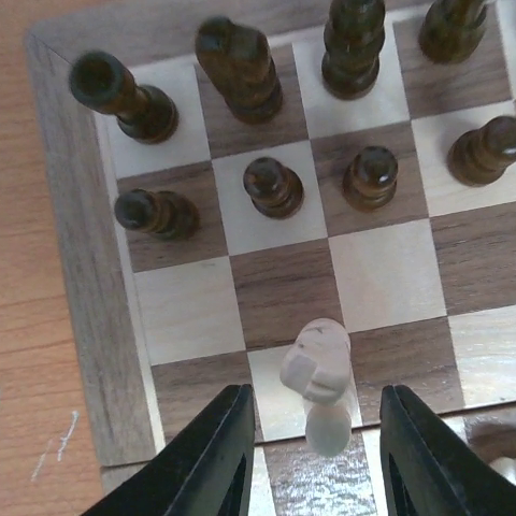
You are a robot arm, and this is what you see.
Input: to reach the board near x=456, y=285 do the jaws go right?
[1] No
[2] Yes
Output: 2
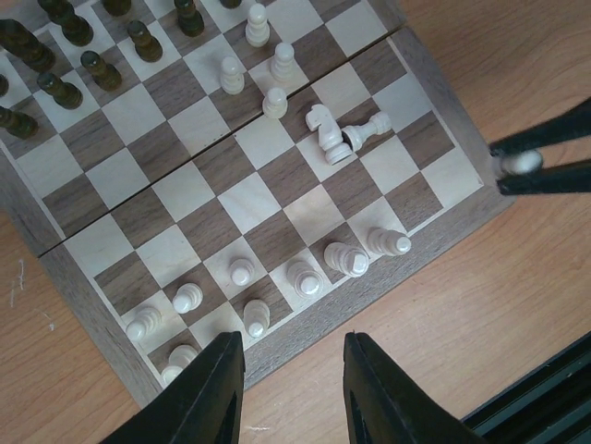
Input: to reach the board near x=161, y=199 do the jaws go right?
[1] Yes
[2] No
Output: 2
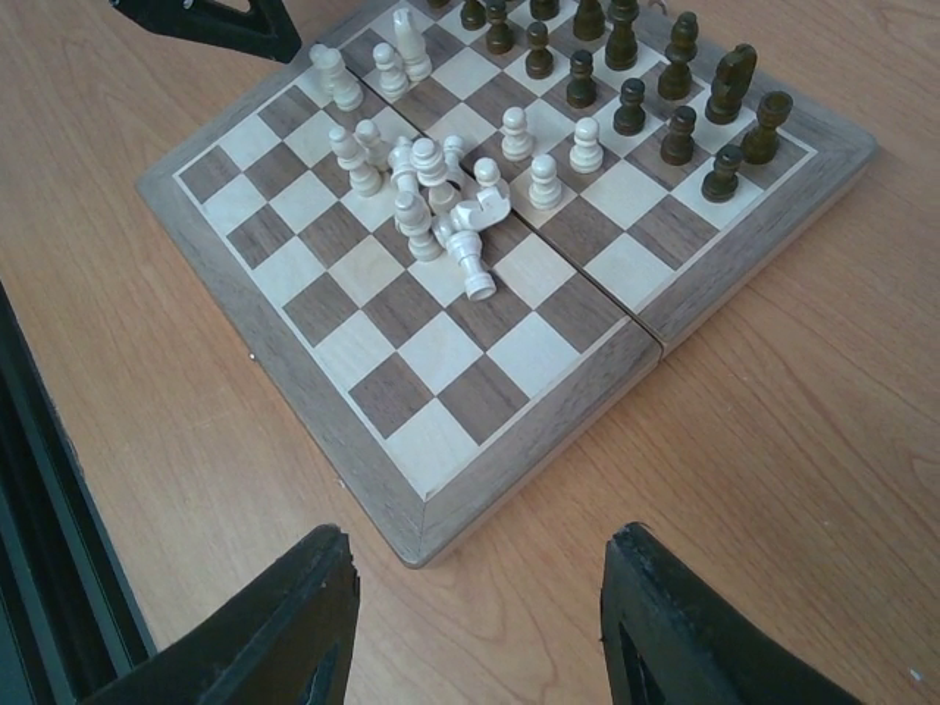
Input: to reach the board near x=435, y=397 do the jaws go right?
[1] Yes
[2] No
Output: 2
